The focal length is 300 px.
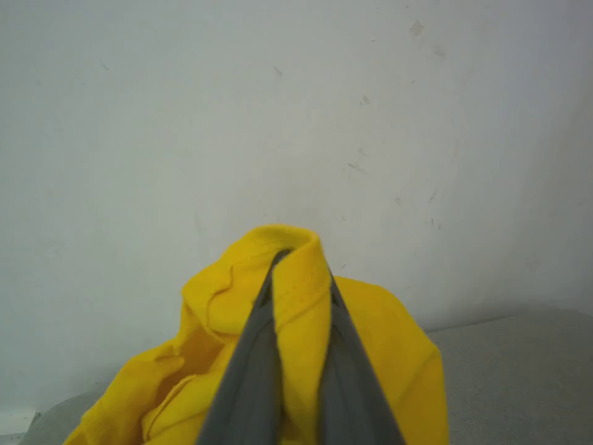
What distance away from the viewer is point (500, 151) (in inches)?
19.55

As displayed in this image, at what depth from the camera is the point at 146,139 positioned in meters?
0.397

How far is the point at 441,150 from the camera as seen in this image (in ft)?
1.564

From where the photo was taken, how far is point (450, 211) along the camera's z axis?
54.8 centimetres

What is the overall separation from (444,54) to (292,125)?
227mm

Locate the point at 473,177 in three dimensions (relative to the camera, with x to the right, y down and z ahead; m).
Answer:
(0.303, -0.078, 0.514)

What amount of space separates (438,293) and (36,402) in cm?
88.4

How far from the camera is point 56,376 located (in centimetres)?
61.5

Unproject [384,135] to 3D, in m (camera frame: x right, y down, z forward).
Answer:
(0.129, -0.128, 0.448)

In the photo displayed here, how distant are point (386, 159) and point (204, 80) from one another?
0.279m

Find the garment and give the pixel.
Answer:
[299, 309]

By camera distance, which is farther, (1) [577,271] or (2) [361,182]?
(1) [577,271]

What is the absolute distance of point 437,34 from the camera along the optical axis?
0.385 m

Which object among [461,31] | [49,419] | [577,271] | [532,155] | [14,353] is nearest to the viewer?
[461,31]

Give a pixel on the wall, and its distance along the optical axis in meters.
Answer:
(163, 123), 0.389 meters

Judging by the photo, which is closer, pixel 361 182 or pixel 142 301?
pixel 361 182

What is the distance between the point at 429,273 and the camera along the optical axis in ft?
2.067

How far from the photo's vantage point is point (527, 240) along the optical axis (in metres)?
0.629

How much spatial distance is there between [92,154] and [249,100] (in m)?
0.210
